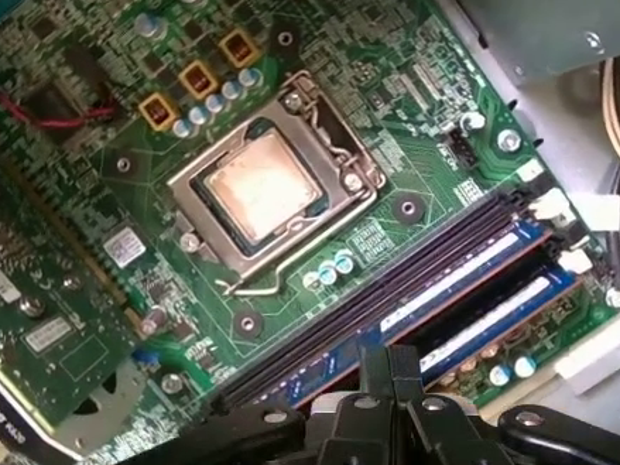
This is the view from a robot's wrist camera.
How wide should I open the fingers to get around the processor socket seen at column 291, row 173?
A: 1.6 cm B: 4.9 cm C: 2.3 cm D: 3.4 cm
B
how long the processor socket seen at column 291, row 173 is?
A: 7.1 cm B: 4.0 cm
A
